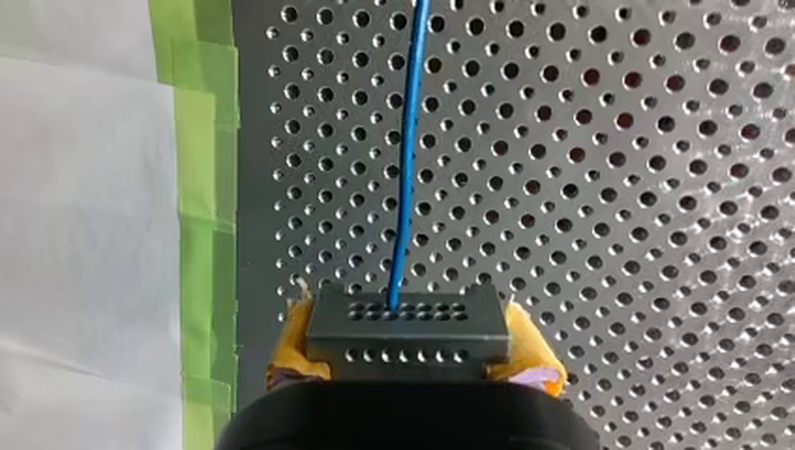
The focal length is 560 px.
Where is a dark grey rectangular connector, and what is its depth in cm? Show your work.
Position in the image: (432, 342)
Edges: (308, 332), (507, 332)
Size in the image = 507 - 308 = 199 px
Actual size ≈ 4.0 cm
Distance from the camera = focal length × actual size / size in the image = 560 × 4.0 / 199 = 11.3 cm
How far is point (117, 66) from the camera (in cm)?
33.8
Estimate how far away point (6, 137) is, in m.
0.379
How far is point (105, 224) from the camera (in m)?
0.388
